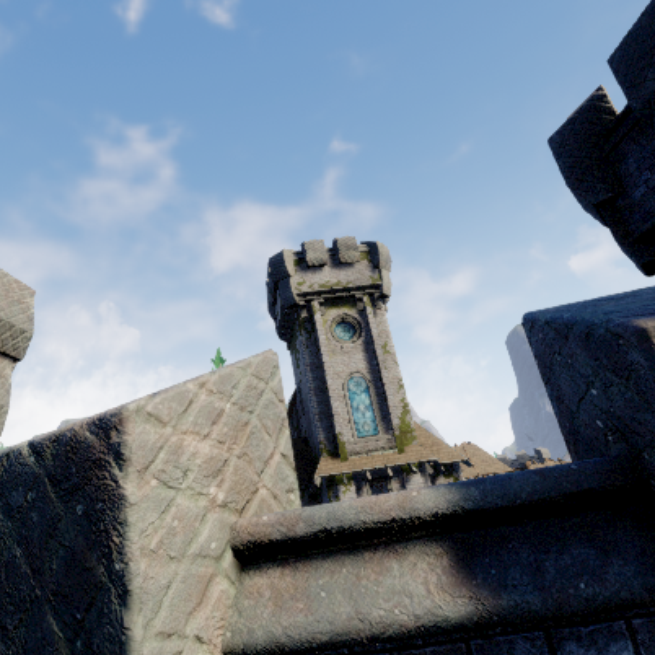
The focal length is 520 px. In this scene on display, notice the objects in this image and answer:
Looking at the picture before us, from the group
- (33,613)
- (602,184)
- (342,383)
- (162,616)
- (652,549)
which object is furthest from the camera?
(342,383)

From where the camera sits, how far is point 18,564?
6.87 feet

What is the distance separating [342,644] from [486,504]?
0.79 meters

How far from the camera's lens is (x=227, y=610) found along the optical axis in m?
2.15

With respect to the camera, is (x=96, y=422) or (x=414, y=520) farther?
(x=414, y=520)

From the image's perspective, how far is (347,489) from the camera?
2953 centimetres

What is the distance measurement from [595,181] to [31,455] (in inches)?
424

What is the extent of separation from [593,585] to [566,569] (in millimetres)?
97

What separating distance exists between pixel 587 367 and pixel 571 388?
0.93 ft

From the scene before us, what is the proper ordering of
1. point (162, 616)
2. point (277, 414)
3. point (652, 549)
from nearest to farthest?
point (162, 616) → point (652, 549) → point (277, 414)

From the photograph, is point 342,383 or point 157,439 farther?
point 342,383

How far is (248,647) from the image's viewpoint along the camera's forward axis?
205 cm

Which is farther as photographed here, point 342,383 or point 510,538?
point 342,383

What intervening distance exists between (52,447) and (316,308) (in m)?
31.1

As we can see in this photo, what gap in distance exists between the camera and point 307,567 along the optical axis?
2.27m

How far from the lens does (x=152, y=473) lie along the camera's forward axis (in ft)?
6.64

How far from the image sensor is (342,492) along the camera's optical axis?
29426 mm

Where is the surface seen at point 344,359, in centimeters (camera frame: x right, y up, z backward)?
(89, -193, -3267)

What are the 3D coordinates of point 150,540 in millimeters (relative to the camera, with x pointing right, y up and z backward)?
(-668, -792, -1915)

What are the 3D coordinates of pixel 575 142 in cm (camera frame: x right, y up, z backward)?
(480, 364, -1064)

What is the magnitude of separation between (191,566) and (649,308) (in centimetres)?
217

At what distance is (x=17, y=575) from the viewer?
208 cm

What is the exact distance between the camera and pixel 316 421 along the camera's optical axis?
31.1m
